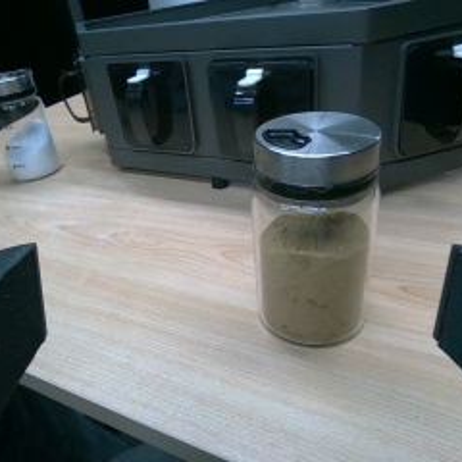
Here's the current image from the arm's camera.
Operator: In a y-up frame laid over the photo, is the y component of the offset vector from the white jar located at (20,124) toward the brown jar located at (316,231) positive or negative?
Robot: negative
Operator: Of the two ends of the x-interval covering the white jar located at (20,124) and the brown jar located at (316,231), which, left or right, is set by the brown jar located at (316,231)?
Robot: right
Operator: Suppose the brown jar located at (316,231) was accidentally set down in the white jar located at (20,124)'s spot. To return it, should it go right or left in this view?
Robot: right
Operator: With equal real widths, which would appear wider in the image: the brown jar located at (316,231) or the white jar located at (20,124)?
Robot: the brown jar
